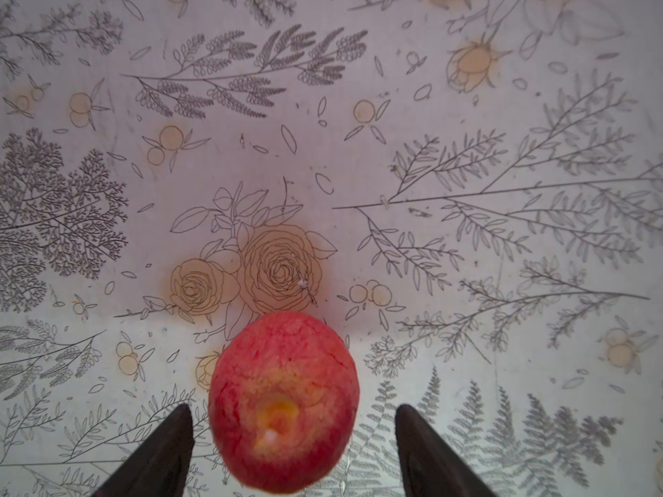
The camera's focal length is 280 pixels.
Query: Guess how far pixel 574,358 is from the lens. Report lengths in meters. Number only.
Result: 0.137
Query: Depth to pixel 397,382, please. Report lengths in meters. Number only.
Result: 0.134
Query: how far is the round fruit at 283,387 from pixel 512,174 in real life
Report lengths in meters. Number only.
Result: 0.126
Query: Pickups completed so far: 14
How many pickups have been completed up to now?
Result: So far, 14 pickups have been completed.
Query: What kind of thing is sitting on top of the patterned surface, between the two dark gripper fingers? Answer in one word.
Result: Fruit
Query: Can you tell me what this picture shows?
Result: A round red fruit with a yellowish patch rests on a pale surface printed with flowers and leafy branches, with two dark gripper fingers at the bottom edge.
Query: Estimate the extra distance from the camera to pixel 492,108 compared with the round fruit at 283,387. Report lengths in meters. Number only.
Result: 0.047
